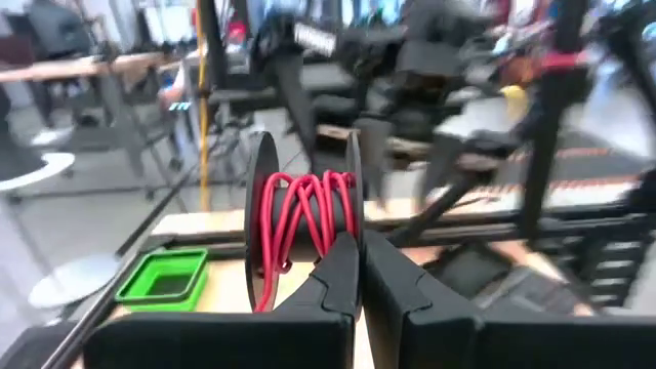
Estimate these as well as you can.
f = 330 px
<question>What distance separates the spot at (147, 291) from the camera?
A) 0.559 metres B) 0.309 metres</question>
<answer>A</answer>
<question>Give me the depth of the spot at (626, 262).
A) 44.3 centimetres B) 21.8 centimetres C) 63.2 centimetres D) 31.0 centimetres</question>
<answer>C</answer>
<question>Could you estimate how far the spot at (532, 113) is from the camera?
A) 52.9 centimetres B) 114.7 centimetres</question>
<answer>A</answer>
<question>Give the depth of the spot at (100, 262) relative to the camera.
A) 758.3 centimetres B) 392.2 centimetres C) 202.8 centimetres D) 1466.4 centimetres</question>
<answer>C</answer>
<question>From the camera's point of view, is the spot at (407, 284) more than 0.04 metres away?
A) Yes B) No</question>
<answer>A</answer>
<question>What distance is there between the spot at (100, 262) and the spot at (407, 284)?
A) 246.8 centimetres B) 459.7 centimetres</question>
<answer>A</answer>
